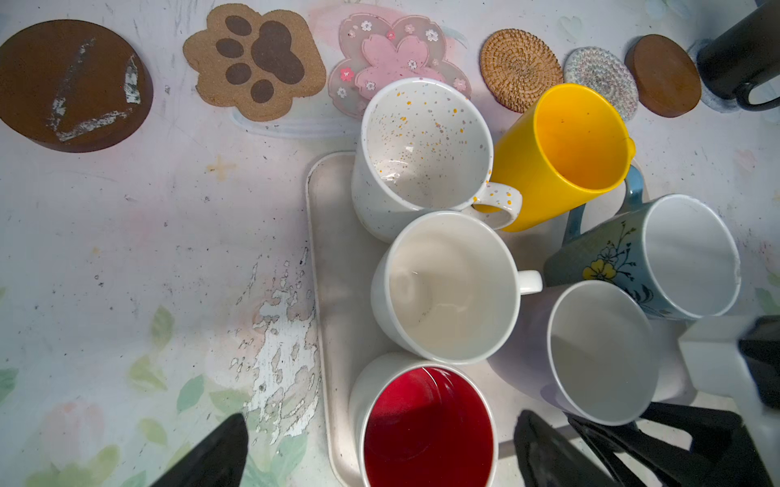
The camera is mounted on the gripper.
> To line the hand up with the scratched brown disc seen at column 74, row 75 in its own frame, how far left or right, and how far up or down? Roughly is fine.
Left 0.25 m; up 0.11 m.
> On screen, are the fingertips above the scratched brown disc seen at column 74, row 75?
No.
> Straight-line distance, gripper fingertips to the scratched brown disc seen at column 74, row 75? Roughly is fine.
Around 0.34 m.
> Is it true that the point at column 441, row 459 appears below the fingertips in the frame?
Yes.
